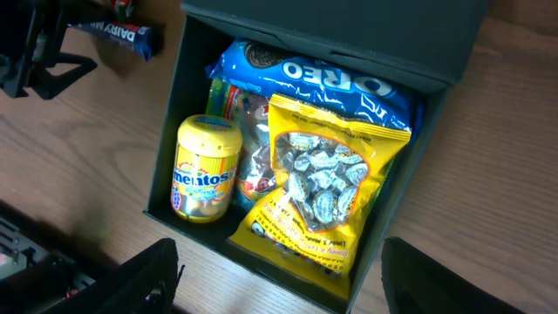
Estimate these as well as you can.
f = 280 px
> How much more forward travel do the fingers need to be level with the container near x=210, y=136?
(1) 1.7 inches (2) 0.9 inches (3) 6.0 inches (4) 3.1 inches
3
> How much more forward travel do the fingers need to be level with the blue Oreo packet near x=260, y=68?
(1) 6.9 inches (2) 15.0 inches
1
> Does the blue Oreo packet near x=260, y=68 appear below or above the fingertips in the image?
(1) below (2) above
2
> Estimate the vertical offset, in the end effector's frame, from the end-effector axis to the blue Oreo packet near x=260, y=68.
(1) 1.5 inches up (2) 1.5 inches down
1
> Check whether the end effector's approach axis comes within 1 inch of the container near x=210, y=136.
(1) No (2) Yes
1
